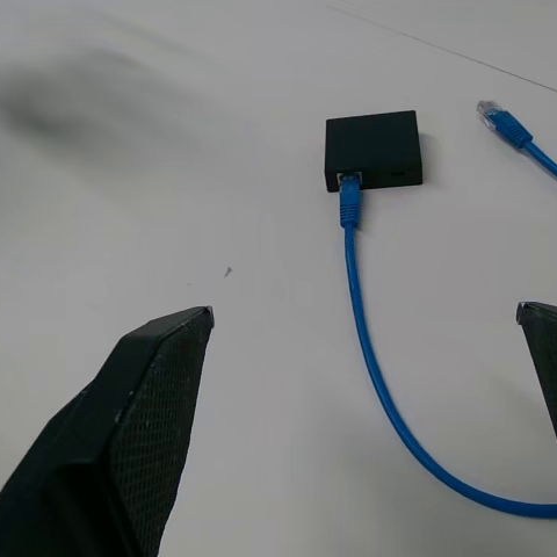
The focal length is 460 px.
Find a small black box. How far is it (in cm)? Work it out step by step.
Pixel: (376, 145)
Edges: (325, 156), (419, 147)
Size in the image = sqrt((419 - 325)**2 + (156 - 147)**2) = 94 px
True size ~ 5.1 cm
Depth = focal length * true size / size in the image = 460 * 5.1 / 94 = 25.0 cm
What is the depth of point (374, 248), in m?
0.236
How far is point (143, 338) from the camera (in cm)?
7.7
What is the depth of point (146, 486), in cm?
6.7
